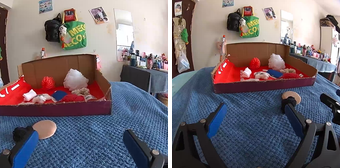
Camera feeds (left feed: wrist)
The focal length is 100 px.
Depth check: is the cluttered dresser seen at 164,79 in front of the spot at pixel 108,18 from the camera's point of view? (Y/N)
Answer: Y.
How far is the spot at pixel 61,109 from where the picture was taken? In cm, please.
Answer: 21.3 cm.
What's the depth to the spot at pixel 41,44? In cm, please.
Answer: 133.2 cm.
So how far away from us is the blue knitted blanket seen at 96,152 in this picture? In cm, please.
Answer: 12.5 cm.
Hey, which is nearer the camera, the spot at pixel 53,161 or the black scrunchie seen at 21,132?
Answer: The spot at pixel 53,161.
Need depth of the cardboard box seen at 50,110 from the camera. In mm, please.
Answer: 212 mm.
